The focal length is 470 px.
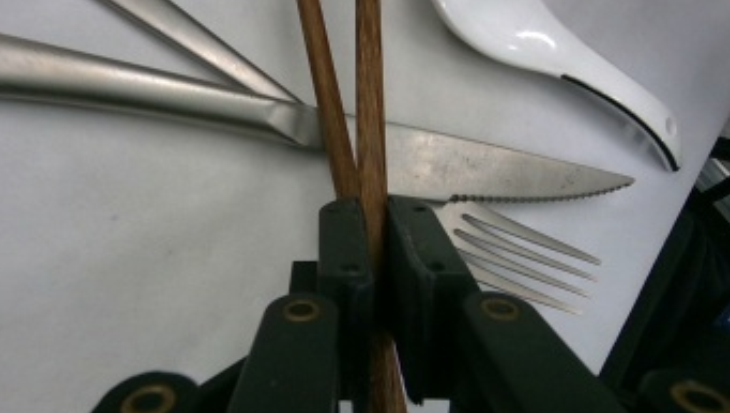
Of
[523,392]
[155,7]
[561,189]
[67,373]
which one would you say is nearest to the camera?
[523,392]

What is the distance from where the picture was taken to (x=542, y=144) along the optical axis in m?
0.17

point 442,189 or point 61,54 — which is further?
point 442,189

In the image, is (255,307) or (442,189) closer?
(255,307)

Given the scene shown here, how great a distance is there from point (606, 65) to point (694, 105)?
64 mm

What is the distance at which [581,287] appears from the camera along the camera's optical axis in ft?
0.54

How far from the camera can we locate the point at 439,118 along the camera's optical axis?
6.18 inches

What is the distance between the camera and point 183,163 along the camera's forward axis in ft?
0.41

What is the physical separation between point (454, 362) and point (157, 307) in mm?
78

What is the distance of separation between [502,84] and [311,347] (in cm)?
13.7

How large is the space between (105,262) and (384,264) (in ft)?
0.23

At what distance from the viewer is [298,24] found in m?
0.14

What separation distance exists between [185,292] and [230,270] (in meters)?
0.01

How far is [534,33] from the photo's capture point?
163mm

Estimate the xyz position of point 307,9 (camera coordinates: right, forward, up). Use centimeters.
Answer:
(-1.5, 11.9, 5.1)

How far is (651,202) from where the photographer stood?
7.31 inches

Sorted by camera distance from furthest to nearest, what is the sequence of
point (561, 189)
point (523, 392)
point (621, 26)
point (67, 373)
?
1. point (621, 26)
2. point (561, 189)
3. point (67, 373)
4. point (523, 392)

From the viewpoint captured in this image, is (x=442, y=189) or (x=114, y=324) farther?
(x=442, y=189)

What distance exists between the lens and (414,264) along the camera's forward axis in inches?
3.13

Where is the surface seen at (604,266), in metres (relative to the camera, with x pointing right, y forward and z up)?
(0.085, 0.171, -0.021)

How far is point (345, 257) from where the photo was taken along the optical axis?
8.1cm

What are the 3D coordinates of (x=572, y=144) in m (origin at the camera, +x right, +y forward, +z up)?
(0.076, 0.176, 0.023)
